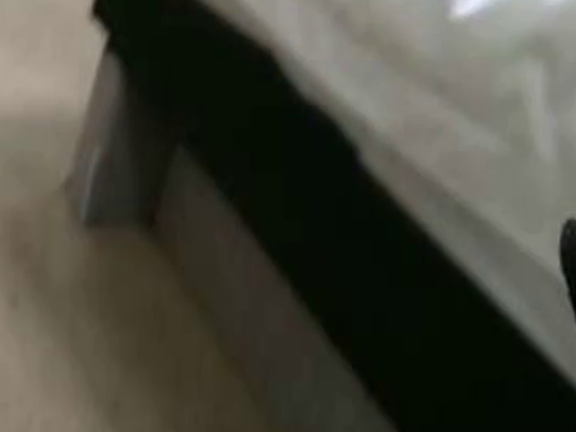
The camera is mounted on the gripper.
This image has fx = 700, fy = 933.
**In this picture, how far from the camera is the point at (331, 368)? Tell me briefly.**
Approximately 718 millimetres.

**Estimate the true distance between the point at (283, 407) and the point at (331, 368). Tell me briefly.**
roughly 87 millimetres

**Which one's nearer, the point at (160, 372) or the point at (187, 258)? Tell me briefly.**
The point at (160, 372) is closer to the camera.

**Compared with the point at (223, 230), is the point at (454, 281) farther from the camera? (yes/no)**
No.

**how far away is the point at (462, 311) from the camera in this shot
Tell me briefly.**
The depth is 511 millimetres.

